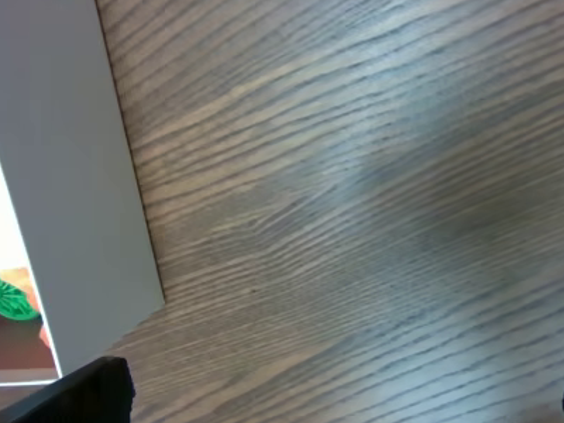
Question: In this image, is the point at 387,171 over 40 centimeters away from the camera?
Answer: No.

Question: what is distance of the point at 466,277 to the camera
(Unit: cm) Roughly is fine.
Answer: 25

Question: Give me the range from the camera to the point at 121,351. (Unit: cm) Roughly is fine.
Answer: 34

